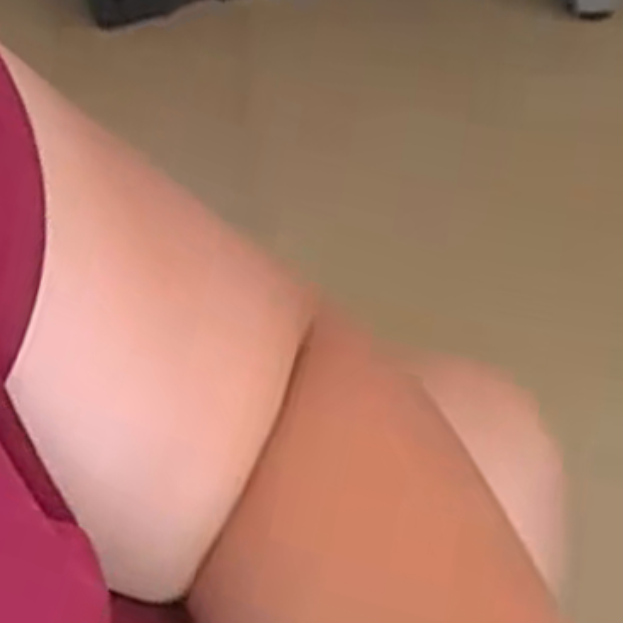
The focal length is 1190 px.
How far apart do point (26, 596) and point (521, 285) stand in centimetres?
143.3

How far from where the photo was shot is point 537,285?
160.6cm

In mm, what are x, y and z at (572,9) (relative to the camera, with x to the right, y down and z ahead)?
(323, -372, 1436)

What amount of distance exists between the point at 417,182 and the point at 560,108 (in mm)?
220

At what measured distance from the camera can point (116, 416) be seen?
0.921ft

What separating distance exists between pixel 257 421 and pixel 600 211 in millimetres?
1300

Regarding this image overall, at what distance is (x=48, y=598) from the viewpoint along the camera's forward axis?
0.749 feet

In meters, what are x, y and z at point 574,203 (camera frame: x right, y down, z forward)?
(0.347, -0.143, 1.562)

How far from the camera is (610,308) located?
5.027 feet

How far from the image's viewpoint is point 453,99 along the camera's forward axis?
152.7 centimetres

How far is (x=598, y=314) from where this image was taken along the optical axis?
1.533m

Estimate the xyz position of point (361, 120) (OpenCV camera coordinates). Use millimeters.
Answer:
(69, -262, 1611)

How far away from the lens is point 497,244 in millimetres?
1630

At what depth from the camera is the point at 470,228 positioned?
62.78 inches

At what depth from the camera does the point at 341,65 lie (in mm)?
1567

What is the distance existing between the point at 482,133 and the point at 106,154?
1.270 metres
